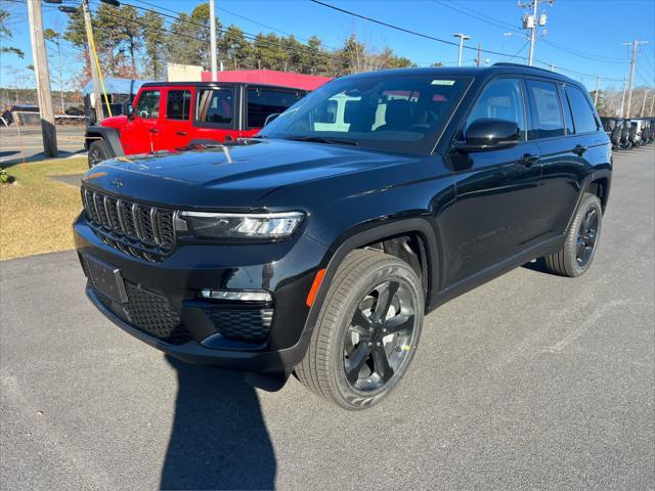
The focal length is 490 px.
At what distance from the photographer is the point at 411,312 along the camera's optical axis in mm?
2801

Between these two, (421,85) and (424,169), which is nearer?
(424,169)

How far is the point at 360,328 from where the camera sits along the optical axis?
2.57 m

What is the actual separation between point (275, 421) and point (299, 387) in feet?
1.21

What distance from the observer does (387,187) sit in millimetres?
2510

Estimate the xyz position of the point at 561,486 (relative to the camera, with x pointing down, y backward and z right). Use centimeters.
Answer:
(107, -216, 103)

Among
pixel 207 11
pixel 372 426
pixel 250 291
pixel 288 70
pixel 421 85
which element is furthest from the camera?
pixel 288 70

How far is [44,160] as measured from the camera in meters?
15.0

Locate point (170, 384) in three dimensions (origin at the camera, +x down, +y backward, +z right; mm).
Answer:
(831, -2920, -941)

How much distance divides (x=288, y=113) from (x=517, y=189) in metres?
1.89

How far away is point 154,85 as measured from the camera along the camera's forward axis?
8.82m

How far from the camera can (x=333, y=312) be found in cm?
233

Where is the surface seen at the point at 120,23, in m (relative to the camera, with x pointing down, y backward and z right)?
(-25.31, -55.41, -23.56)

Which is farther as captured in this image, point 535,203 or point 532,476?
point 535,203

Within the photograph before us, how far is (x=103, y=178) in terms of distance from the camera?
269 cm

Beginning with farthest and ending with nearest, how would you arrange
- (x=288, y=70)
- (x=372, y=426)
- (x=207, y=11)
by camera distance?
(x=288, y=70), (x=207, y=11), (x=372, y=426)

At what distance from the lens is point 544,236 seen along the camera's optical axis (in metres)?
4.13

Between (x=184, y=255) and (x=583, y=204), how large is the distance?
4005 mm

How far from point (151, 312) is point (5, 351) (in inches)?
65.0

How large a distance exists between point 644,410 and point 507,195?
151cm

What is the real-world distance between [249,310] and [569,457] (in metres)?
1.69

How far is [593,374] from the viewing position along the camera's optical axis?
3.11 m

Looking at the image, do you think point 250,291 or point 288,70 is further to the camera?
point 288,70
